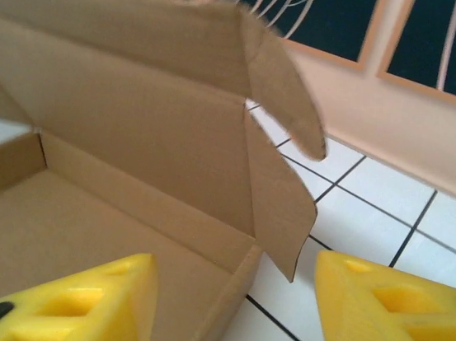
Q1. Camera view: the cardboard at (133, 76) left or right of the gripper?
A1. That's left.

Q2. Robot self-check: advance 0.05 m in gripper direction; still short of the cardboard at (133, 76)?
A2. Yes.

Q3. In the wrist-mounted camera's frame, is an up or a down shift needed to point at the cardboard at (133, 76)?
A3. Go up to aim at the cardboard at (133, 76).

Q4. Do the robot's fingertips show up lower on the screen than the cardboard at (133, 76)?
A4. Yes.

